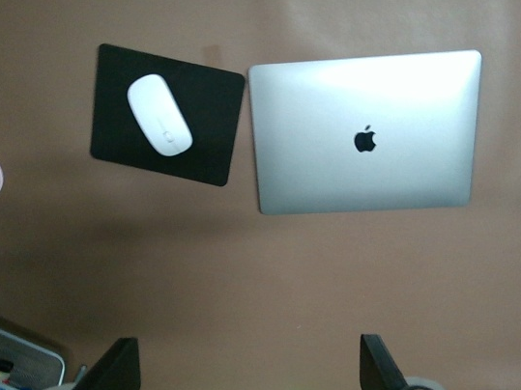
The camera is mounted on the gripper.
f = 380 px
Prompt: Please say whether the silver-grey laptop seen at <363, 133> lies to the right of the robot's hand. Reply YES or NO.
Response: YES

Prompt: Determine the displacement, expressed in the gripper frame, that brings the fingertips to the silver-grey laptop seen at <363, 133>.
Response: right by 5.2 inches; up by 5.0 inches; forward by 14.4 inches

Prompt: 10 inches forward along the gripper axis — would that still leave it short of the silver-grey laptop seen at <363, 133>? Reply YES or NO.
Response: YES

